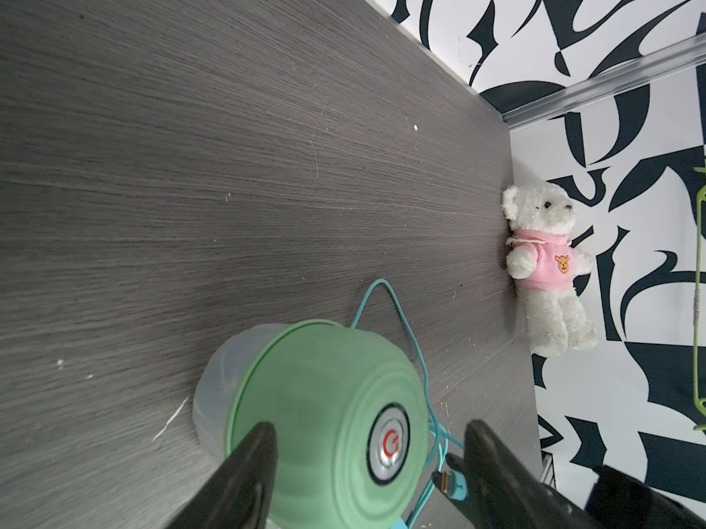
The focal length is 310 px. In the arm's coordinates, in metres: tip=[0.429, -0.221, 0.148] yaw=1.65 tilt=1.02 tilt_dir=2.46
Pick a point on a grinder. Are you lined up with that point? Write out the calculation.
Grinder: at (325, 409)
Where the gripper would land if lowered straight down: (315, 423)
Error right in the image ≈ 0.003 m
Error up in the image ≈ 0.005 m
Image right, in the arm's axes = (cos(yaw), sin(yaw)) = (cos(1.65), sin(1.65)) = (-0.079, 0.997)
Image up, in the arm's axes = (-sin(yaw), cos(yaw)) = (-0.997, -0.079)
Move = error right × image right + error up × image up = 0.003 × (-0.079, 0.997) + 0.005 × (-0.997, -0.079) = (-0.005, 0.003) m
New position = tip + move = (0.429, -0.221) + (-0.005, 0.003) = (0.424, -0.218) m
Distance to move = √((-0.005)² + 0.003²) = 0.006 m
Lined up (within 0.02 m)? 0.006 < 0.02, so yes
